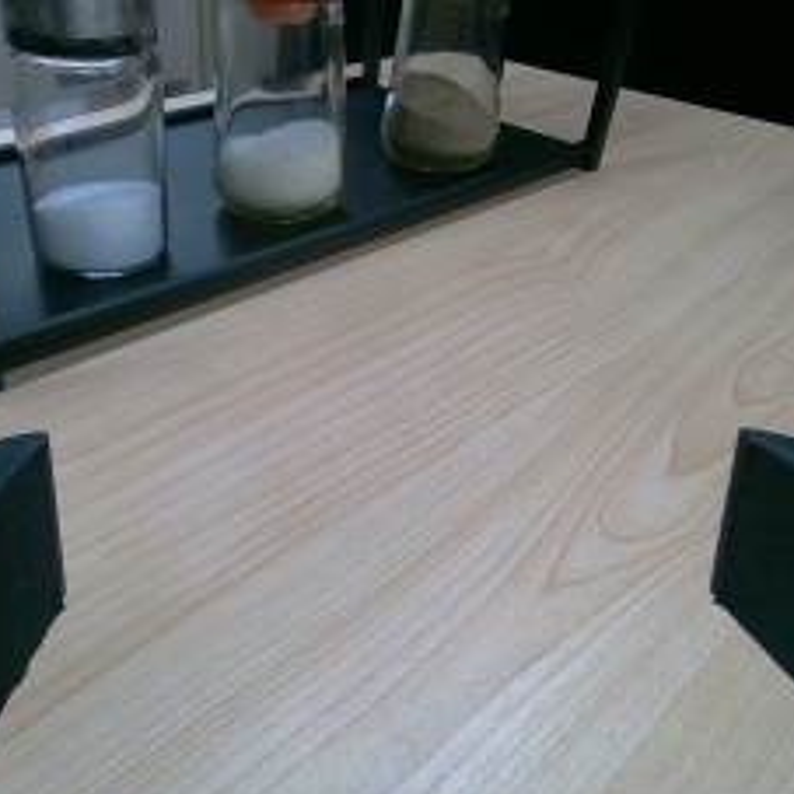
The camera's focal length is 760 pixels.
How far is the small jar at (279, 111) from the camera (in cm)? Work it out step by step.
True size ≈ 6.2 cm
Edge pixels: (215, 111), (344, 111)
Size in pixels = 344 − 215 = 129 px
Depth = focal length × true size / size in pixels = 760 × 6.2 / 129 = 36.5 cm
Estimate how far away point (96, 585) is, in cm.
20.1
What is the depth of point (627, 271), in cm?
36.7
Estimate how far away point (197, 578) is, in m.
0.204
